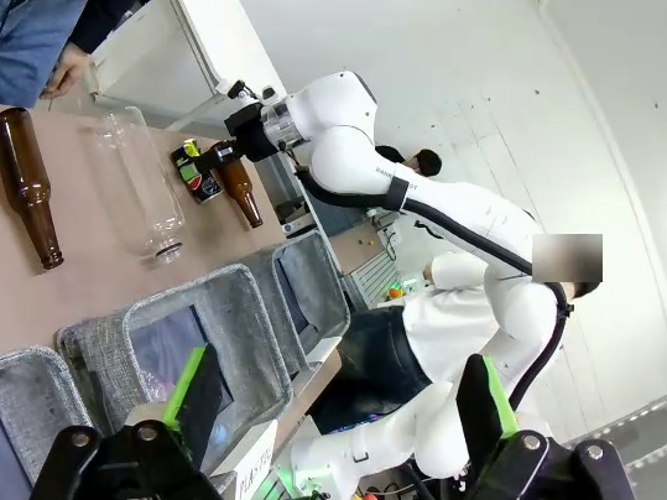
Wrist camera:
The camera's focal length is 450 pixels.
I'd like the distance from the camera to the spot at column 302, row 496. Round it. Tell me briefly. The spot at column 302, row 496 sits about 87 cm away.
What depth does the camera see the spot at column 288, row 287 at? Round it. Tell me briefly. The camera is 91 cm from the spot at column 288, row 287.
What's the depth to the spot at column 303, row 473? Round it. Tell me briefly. 89 cm.
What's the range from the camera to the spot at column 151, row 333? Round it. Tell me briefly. About 55 cm from the camera.
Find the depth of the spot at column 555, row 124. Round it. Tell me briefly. Somewhere near 266 cm.
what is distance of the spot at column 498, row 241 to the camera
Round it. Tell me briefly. About 64 cm from the camera.
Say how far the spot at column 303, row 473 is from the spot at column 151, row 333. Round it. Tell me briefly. ~54 cm
